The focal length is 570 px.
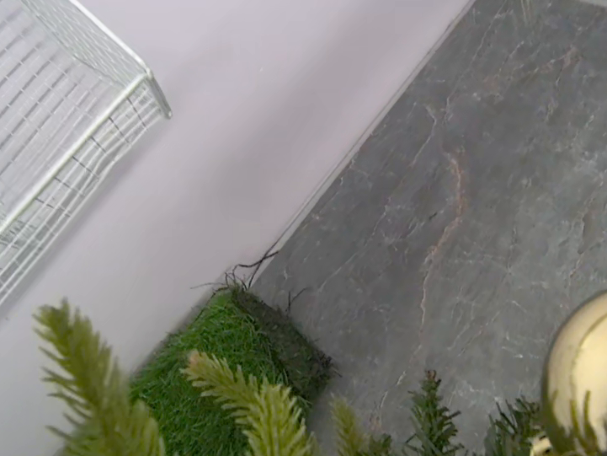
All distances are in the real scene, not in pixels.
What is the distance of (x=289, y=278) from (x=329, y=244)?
53 millimetres

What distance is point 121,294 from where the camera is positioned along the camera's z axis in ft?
1.808

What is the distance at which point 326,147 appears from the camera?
0.634 meters

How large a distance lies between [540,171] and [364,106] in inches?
8.44

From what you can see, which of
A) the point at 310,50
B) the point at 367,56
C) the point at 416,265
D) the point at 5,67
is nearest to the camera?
the point at 5,67

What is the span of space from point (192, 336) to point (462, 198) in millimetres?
287

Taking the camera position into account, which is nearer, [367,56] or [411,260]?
[411,260]

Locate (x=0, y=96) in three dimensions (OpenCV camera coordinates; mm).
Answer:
(-207, -84, 433)

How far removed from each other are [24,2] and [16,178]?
5.00 inches

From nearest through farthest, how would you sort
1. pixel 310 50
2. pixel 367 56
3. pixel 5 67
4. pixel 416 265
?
pixel 5 67 < pixel 416 265 < pixel 310 50 < pixel 367 56

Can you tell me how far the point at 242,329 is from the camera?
524mm

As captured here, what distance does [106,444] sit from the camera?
132mm

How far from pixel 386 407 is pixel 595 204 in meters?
0.249

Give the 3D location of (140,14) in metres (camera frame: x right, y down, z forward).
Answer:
(-0.122, -0.153, 0.468)

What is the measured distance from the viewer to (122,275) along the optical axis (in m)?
0.545

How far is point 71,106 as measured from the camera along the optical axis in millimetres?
464

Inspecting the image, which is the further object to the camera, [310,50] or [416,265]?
[310,50]

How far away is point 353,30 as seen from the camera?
0.599 m

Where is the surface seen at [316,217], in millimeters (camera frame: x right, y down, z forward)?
(19, -10, 620)

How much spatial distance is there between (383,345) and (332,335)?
0.055 metres

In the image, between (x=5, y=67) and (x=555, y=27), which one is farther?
(x=555, y=27)

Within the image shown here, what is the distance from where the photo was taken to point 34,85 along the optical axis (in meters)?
0.443

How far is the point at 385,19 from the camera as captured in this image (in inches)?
24.42
